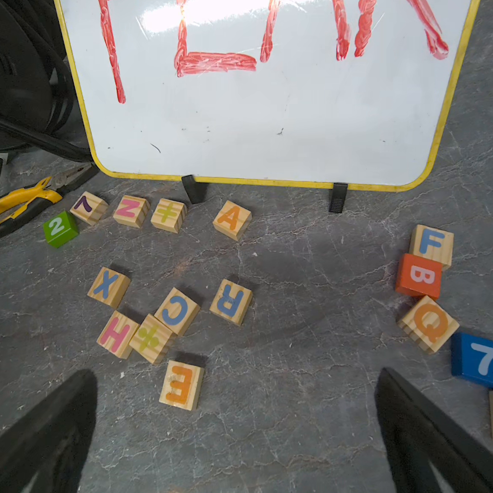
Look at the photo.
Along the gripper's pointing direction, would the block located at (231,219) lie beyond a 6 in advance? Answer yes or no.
Yes
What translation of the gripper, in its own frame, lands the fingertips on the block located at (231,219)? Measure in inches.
Left: 0.3 in / down: 1.5 in / forward: 8.3 in
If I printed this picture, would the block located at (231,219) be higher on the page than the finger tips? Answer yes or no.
Yes
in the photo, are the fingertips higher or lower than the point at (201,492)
Higher
